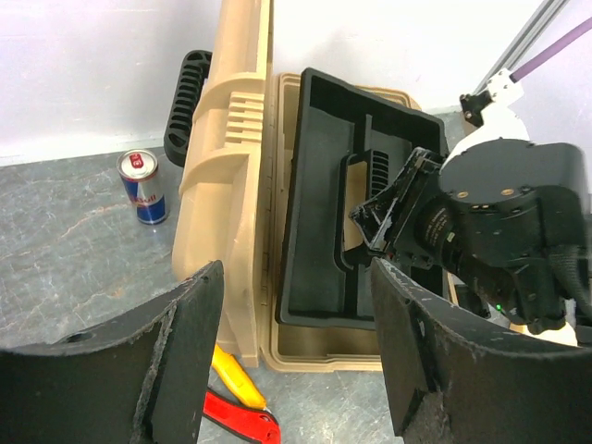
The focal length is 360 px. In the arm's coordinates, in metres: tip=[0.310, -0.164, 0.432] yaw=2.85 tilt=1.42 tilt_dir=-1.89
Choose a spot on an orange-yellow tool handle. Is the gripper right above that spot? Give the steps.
Orange-yellow tool handle: pixel (225, 364)
Spot straight below the gripper: (257, 356)
Offset right in the picture ~ -0.025 m
Offset up in the picture ~ 0.032 m (as if seen from straight overhead; perspective puts the point's pixel below the landing spot)
Picture right, in the arm's axes = (cos(yaw), sin(yaw)) = (cos(2.85), sin(2.85)) = (-0.958, 0.287)
Picture up, in the arm's axes = (-sin(yaw), cos(yaw)) = (-0.287, -0.958)
Move = offset right * picture right + offset up * picture up = -0.025 * (-0.958, 0.287) + 0.032 * (-0.287, -0.958) = (0.015, -0.038) m
New position = tip + move = (0.310, -0.164) + (0.015, -0.038) = (0.325, -0.202) m
Length of the move = sqrt(0.015**2 + (-0.038)**2) = 0.041 m
Lined up (within 0.02 m)? 0.041 >= 0.02, so no
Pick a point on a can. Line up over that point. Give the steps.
Can: pixel (139, 164)
Spot straight below the gripper: (257, 356)
Offset right in the picture ~ -0.168 m
Offset up in the picture ~ 0.265 m
Picture right, in the arm's axes = (cos(yaw), sin(yaw)) = (cos(2.85), sin(2.85)) = (-0.958, 0.287)
Picture up, in the arm's axes = (-sin(yaw), cos(yaw)) = (-0.287, -0.958)
Move = offset right * picture right + offset up * picture up = -0.168 * (-0.958, 0.287) + 0.265 * (-0.287, -0.958) = (0.085, -0.302) m
New position = tip + move = (0.310, -0.164) + (0.085, -0.302) = (0.395, -0.466) m
Length of the move = sqrt(0.085**2 + (-0.302)**2) = 0.314 m
Already lined up (within 0.02 m)? 0.314 >= 0.02, so no
